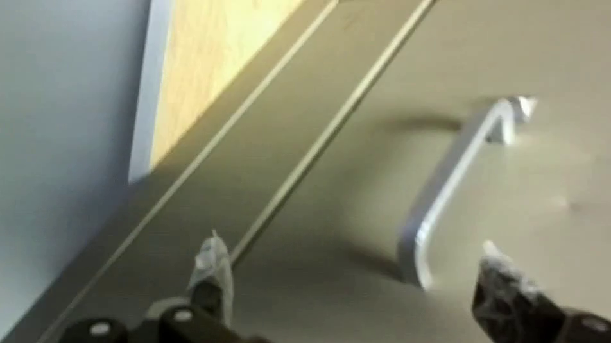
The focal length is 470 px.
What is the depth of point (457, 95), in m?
0.25
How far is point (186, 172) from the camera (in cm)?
31.9
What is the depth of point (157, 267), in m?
0.28
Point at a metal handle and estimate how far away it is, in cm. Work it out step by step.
Location: (490, 127)
Edges: (402, 275), (509, 97)
Span in pixels = sqrt((509 - 402)**2 + (275 - 97)**2) = 208 px
True span ~ 8.9 cm
Depth = focal length * true span / span in pixels = 470 * 8.9 / 208 = 20.1 cm
